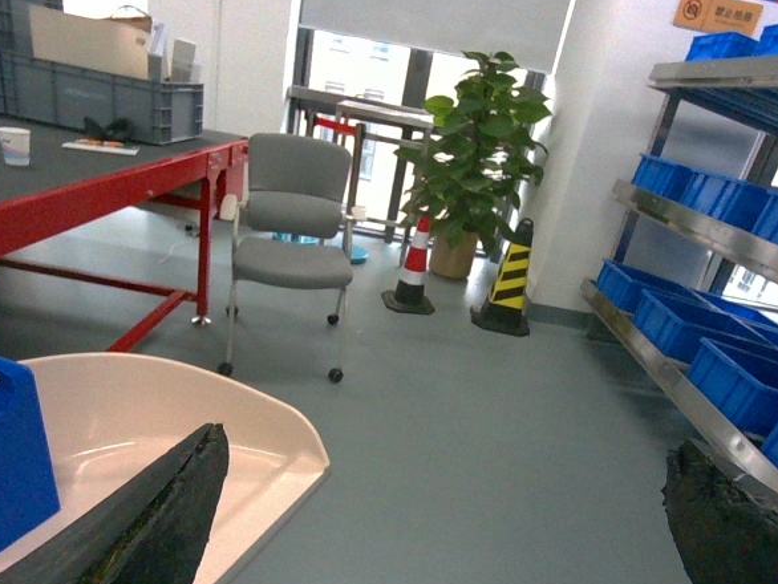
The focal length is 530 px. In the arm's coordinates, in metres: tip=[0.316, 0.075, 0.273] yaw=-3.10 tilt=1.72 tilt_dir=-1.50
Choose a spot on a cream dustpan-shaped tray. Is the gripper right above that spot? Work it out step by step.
Cream dustpan-shaped tray: pixel (116, 409)
Spot straight below the gripper: below the picture
Gap right in the picture ~ -0.164 m
Gap up in the picture ~ 0.189 m
Picture right, in the arm's axes = (cos(yaw), sin(yaw)) = (cos(-3.10), sin(-3.10)) = (-0.999, -0.042)
Picture up, in the arm's axes = (-sin(yaw), cos(yaw)) = (0.042, -0.999)
Move = gap right * picture right + gap up * picture up = -0.164 * (-0.999, -0.042) + 0.189 * (0.042, -0.999) = (0.172, -0.182) m
Target = tip + move = (0.316, 0.075) + (0.172, -0.182) = (0.488, -0.107) m
Length of the move = sqrt(0.172**2 + (-0.182)**2) = 0.250 m
Lined up (within 0.02 m)? 0.250 >= 0.02, so no
